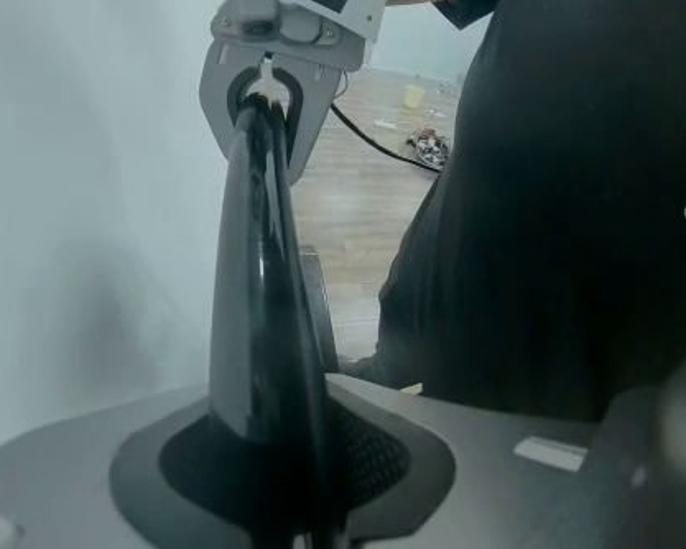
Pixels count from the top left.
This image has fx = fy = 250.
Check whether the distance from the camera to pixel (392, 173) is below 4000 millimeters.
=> yep
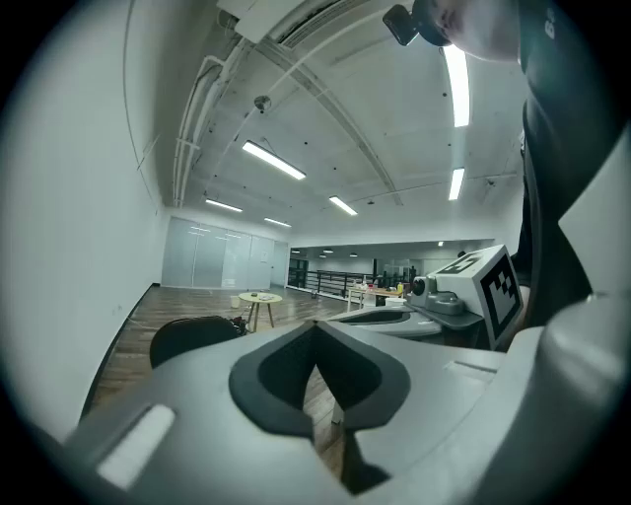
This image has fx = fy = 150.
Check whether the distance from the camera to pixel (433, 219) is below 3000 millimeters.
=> nope
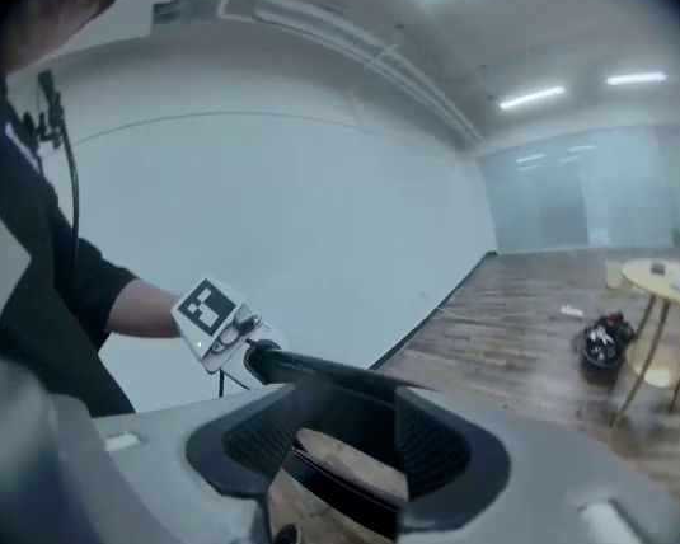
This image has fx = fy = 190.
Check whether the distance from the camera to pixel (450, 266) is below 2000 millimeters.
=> nope
